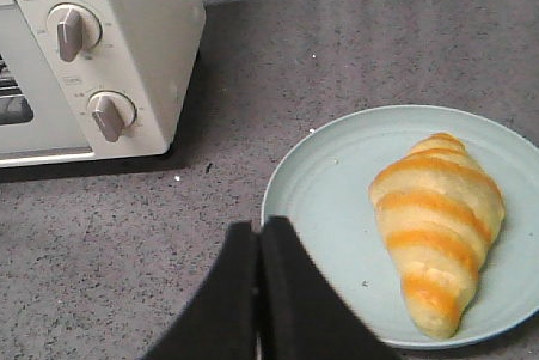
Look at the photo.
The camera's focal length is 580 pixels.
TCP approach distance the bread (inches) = 8.4
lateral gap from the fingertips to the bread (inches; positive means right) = +4.4
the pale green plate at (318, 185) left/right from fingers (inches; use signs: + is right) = +1.8
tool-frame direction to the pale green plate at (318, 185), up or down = down
